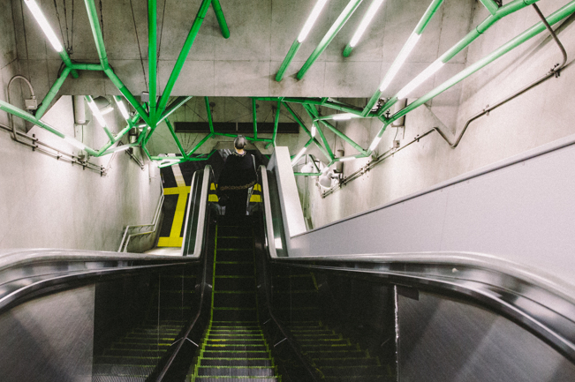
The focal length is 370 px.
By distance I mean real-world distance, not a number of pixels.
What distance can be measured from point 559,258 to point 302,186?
55.9 ft

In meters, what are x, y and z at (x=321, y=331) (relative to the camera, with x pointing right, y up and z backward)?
(0.25, -1.16, -3.20)

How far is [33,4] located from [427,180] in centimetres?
666

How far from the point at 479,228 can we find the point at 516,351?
1518 mm

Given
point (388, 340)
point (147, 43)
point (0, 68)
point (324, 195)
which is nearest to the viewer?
point (388, 340)

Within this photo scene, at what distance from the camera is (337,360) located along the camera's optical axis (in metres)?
2.63

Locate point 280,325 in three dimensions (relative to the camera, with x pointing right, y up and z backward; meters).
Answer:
(-0.14, -1.79, -5.08)

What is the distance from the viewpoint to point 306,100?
9.03 meters

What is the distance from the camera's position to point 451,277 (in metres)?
1.30

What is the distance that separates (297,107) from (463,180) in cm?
1187

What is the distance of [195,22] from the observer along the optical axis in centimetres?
559

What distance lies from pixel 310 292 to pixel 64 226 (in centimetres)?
610

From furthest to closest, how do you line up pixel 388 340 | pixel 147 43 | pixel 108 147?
pixel 108 147
pixel 147 43
pixel 388 340

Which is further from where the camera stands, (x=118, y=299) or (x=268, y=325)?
(x=268, y=325)

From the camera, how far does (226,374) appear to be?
3.63 metres

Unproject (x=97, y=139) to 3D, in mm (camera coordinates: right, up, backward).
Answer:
(-5212, 1397, -9541)

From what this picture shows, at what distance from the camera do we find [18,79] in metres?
5.66

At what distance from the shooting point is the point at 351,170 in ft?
39.1

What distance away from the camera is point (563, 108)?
4.50 meters

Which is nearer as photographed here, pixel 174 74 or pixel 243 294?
pixel 174 74

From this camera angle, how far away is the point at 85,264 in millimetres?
1664

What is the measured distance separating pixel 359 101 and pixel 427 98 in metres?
5.13

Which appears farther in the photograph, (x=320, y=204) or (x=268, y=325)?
(x=320, y=204)
